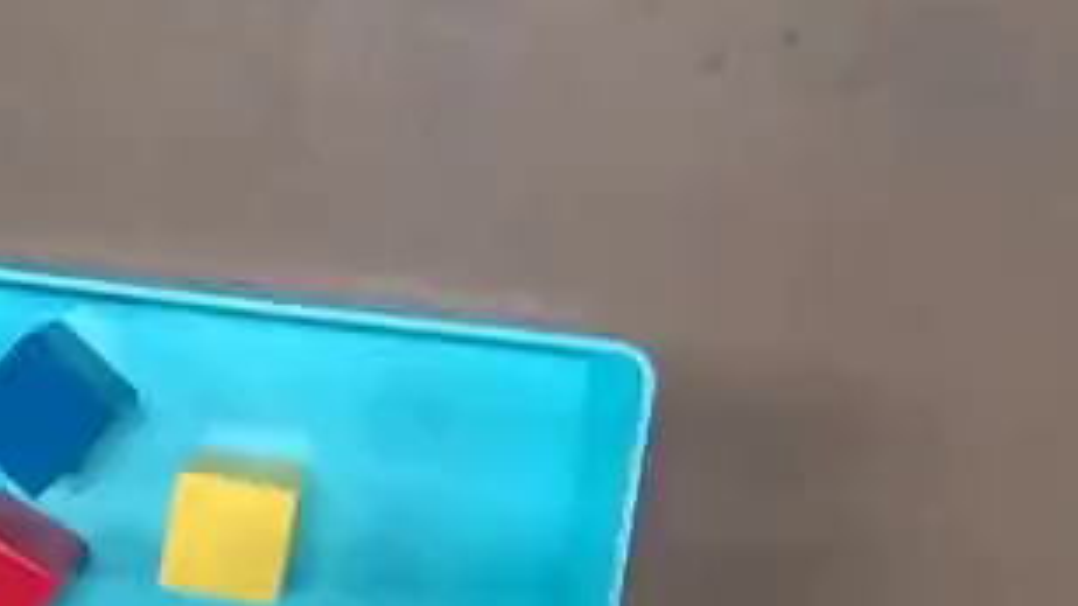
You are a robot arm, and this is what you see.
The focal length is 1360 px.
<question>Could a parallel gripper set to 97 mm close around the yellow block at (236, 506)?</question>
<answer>yes</answer>
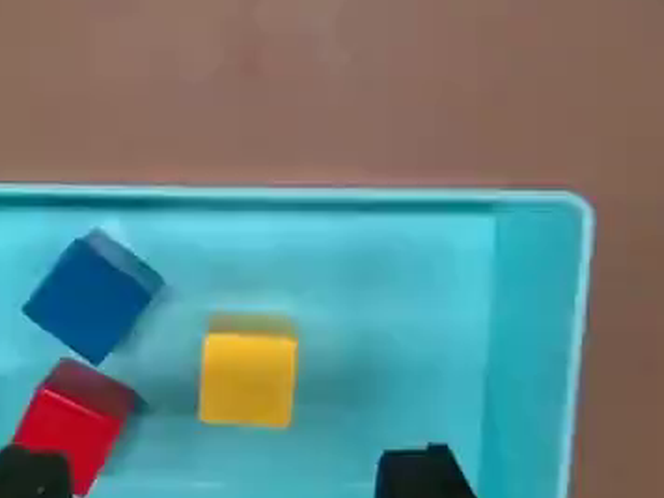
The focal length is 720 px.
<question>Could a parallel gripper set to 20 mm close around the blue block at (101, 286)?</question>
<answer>no</answer>
